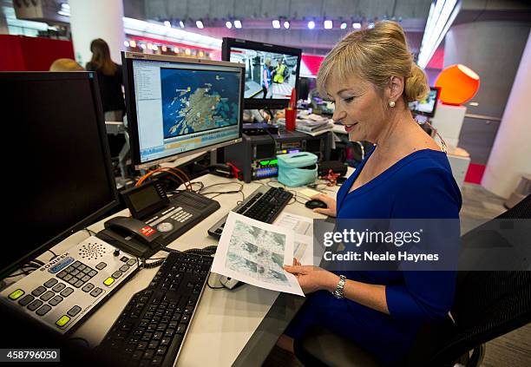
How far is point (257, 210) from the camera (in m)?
1.212
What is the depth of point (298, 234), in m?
1.101
